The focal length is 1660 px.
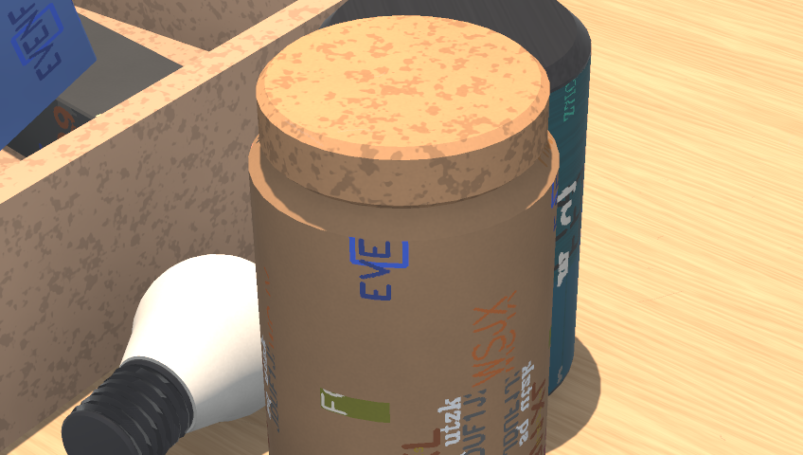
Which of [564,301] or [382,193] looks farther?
[564,301]

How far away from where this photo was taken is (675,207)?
0.57 meters

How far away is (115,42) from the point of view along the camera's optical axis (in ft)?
1.95

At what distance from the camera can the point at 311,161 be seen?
0.35 m

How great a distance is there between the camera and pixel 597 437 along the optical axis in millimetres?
470

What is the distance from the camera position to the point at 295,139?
34.7 centimetres

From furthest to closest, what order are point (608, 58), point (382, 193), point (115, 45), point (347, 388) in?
1. point (608, 58)
2. point (115, 45)
3. point (347, 388)
4. point (382, 193)

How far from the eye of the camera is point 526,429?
0.39 meters

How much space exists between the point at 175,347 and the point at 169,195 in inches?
2.60

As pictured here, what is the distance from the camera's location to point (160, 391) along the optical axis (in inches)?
17.15

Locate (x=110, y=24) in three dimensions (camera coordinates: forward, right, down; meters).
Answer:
(0.686, -0.120, -0.084)

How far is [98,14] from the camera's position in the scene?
693mm

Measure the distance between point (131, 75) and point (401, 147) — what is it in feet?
0.84

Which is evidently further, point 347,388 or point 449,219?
point 347,388

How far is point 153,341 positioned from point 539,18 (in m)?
0.14

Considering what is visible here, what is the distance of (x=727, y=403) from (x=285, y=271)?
17.3 cm

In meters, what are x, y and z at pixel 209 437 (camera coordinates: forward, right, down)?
(0.472, -0.054, 0.060)
